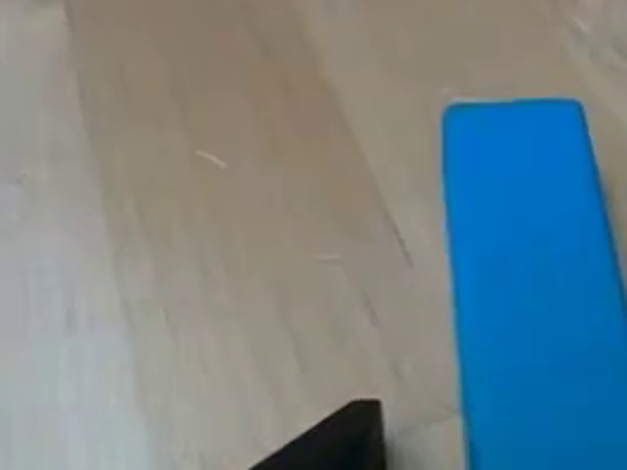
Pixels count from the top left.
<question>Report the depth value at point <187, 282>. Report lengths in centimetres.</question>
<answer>12.7 cm</answer>
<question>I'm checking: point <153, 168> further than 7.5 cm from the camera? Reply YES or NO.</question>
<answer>YES</answer>
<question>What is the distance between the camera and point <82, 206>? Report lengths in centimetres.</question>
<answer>13.9 cm</answer>
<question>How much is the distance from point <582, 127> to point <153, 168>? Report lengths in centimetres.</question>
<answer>7.4 cm</answer>
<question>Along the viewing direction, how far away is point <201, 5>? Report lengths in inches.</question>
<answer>6.7 in</answer>
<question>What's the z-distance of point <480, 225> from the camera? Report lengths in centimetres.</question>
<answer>10.8 cm</answer>
